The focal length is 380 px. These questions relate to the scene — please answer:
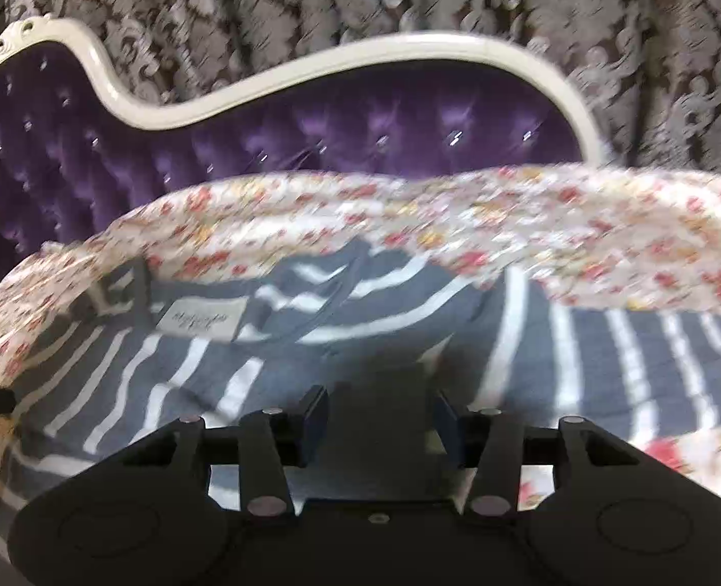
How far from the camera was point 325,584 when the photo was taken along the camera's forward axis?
0.132ft

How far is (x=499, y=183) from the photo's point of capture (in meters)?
0.44

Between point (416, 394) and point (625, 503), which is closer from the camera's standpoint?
point (625, 503)

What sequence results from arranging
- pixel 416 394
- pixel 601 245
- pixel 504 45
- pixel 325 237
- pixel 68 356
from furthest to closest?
pixel 504 45, pixel 325 237, pixel 601 245, pixel 68 356, pixel 416 394

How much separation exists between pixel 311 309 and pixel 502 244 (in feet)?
0.56

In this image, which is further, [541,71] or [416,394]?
[541,71]

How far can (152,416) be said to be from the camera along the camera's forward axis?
17.9cm

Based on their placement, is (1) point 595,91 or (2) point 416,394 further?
(1) point 595,91

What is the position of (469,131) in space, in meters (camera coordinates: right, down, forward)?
(0.144, -0.219, 0.464)

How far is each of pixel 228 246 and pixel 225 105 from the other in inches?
11.86

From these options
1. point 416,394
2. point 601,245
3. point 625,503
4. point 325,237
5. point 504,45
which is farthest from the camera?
point 504,45

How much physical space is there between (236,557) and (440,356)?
0.549ft

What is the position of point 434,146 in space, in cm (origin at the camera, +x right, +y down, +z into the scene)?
(9.8, -19.9, 48.1)

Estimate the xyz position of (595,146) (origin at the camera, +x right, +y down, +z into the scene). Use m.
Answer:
(0.348, -0.225, 0.460)

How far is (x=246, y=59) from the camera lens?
0.51 meters

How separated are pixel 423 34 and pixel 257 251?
37.7cm

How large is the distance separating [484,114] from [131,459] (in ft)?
1.71

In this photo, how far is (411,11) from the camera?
0.44m

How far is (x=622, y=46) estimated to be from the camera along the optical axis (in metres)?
0.36

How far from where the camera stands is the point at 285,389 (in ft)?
0.66

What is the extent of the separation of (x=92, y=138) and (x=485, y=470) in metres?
0.80

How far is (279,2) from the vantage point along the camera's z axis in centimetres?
44.4

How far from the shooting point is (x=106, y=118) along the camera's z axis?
0.55 metres
